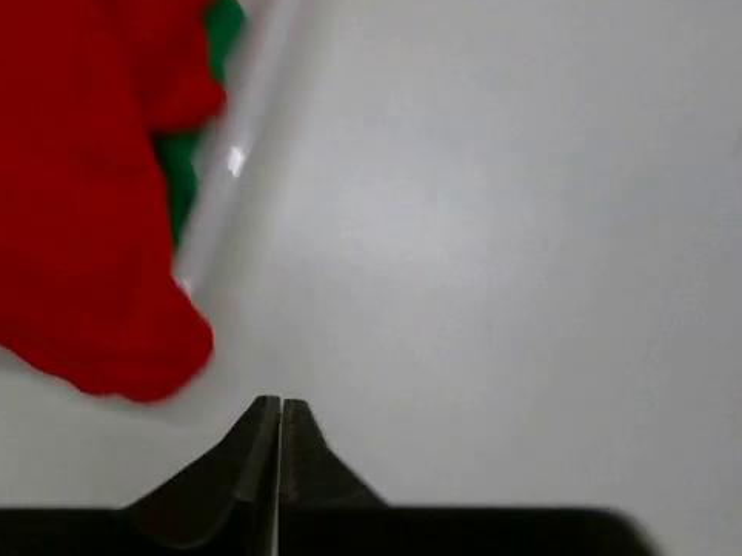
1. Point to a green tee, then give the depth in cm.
<185, 167>, 33 cm
